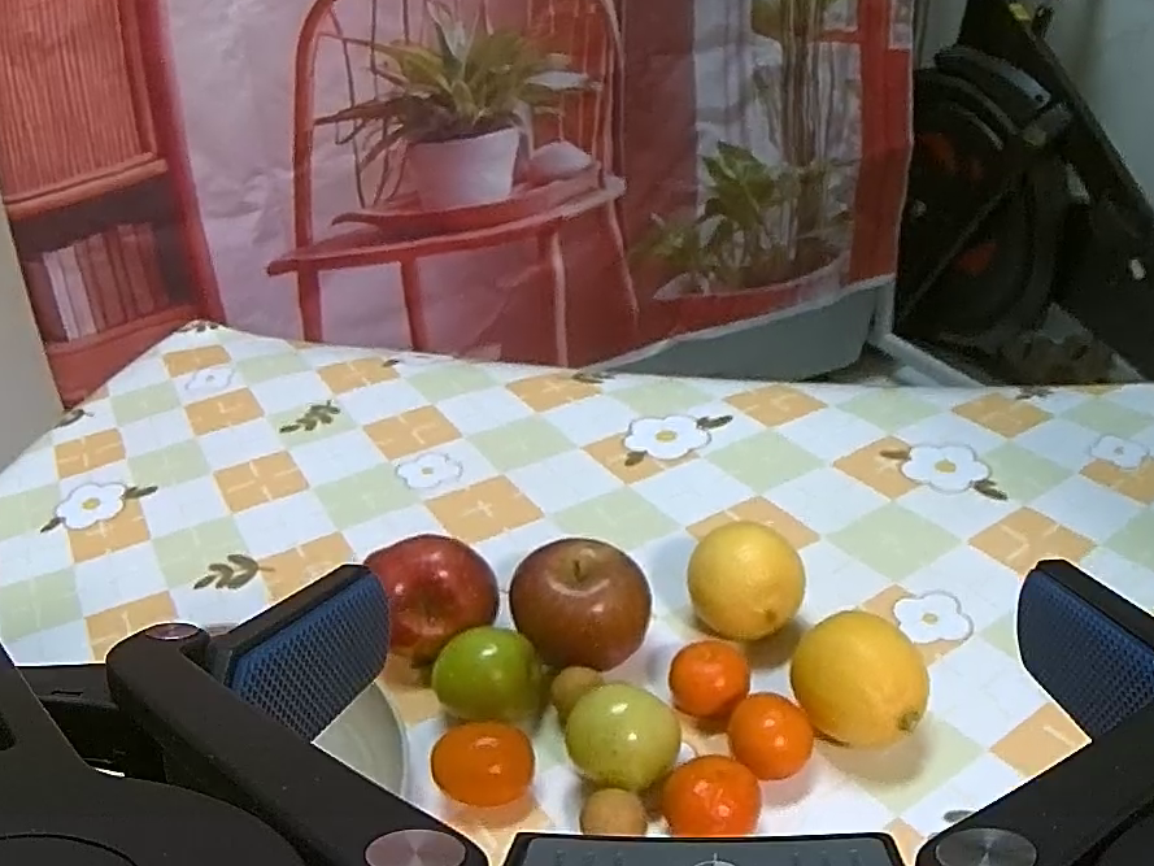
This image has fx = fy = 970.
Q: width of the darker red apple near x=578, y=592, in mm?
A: 64
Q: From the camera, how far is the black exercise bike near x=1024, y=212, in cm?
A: 143.9
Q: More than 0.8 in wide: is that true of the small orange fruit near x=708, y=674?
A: Yep.
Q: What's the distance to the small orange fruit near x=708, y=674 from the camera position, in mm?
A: 411
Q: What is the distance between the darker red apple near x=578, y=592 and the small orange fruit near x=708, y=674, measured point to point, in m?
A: 0.069
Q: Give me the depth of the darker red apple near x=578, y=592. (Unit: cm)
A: 42.5
